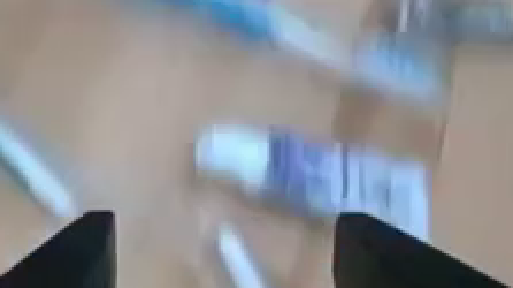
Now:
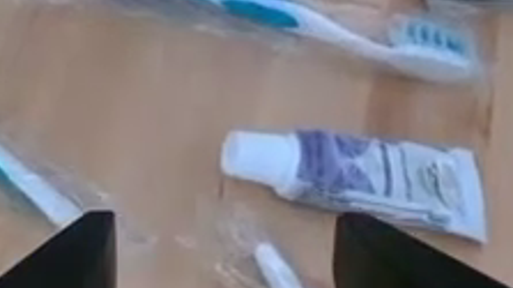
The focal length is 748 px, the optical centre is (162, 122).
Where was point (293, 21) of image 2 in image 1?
[273, 30]
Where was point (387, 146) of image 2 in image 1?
[348, 157]
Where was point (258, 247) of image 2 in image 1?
[224, 236]
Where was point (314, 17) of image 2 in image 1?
[292, 28]
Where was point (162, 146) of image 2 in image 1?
[143, 133]
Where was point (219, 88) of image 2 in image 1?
[200, 86]
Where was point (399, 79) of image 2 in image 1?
[363, 93]
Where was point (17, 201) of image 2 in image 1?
[4, 171]
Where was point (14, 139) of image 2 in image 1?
[7, 113]
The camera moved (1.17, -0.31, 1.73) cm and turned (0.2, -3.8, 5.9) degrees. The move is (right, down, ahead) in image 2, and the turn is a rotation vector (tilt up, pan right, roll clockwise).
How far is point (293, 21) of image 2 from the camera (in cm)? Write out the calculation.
In image 1: (273, 30)
Lens distortion: small
Corrected for the turn = (273, 30) rotated by (-0.2, 3.8, -5.9) degrees = (314, 18)
Shift in x = 314 − 293 = 21 px
Pixels from centre = 314 − 162 = 152 px
Depth = (focal length × move right − pixels from centre × move ahead) ÷ shift = (748 × 1.17 − 152 × 1.73) ÷ 21 = (875.16 − 262.96) ÷ 21 = 612.2 ÷ 21 = 29.2 cm
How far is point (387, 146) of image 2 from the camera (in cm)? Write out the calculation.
In image 1: (348, 157)
Lens distortion: small
Corrected for the turn = (348, 157) rotated by (-0.2, 3.8, -5.9) degrees = (404, 138)
Shift in x = 404 − 387 = 17 px
Pixels from centre = 404 − 162 = 242 px
Depth = (focal length × move right − pixels from centre × move ahead) ÷ shift = (748 × 1.17 − 242 × 1.73) ÷ 17 = (875.16 − 418.66) ÷ 17 = 456.5 ÷ 17 = 26.9 cm
